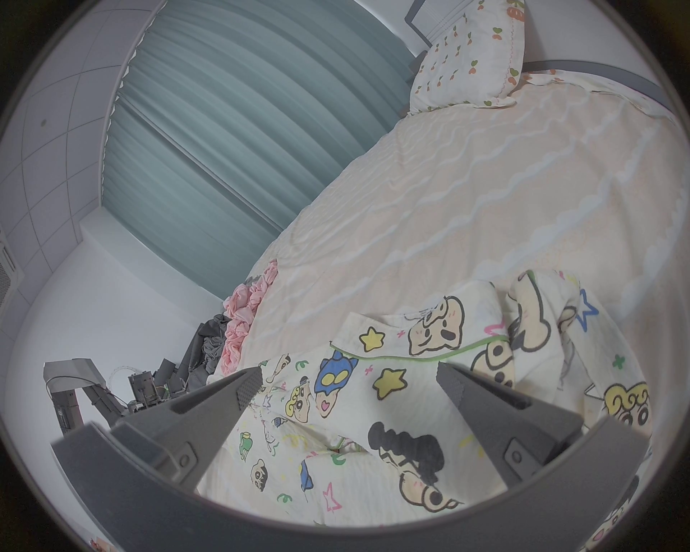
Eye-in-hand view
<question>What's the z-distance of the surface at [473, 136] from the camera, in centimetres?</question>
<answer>~23.3 centimetres</answer>
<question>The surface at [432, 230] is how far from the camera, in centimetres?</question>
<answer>~19.8 centimetres</answer>
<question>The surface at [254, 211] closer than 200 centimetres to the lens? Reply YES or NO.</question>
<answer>YES</answer>
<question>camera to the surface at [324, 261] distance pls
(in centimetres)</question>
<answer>~37.4 centimetres</answer>
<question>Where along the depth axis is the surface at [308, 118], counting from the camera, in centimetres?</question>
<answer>~101.1 centimetres</answer>
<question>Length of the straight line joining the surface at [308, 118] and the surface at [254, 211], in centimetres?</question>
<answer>~87.0 centimetres</answer>
